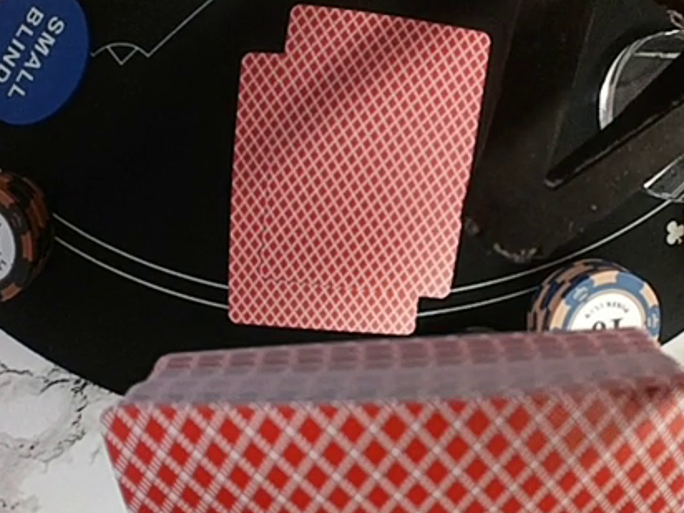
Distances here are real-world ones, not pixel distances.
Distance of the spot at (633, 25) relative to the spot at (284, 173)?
Best guess: 127 millimeters.
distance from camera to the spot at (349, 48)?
Looks like 166 millimeters.
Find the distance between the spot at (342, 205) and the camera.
177 millimeters.
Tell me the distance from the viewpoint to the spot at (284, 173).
175 millimeters from the camera.
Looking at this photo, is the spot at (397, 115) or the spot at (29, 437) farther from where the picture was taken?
I think the spot at (29, 437).
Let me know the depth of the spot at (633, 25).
Around 161 millimeters.
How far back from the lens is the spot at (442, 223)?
The camera is 178 millimeters from the spot at (442, 223).
